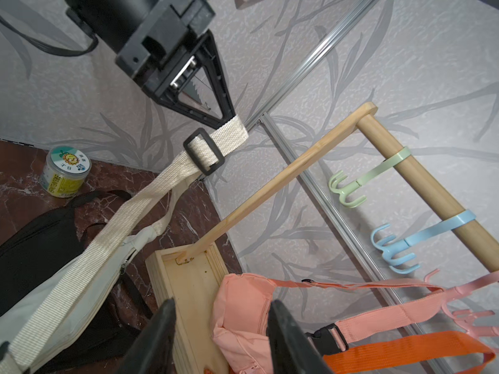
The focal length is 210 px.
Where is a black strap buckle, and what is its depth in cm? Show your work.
Pixel: (199, 162)
Opposite edges: (192, 160), (215, 143)
Apparent size = √((215 - 192)² + (160 - 143)²) = 29 px
Physical size ≈ 2.5 cm
Distance from the camera = focal length × physical size / apparent size = 210 × 2.5 / 29 = 18.1 cm
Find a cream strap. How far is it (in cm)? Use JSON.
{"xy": [182, 172], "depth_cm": 19.5}
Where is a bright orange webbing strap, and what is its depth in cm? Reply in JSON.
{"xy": [415, 348], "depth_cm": 33.3}
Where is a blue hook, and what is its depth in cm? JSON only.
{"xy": [390, 250], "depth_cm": 34.3}
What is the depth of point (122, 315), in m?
0.447
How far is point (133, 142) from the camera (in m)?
0.728
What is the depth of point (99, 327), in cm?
39.8
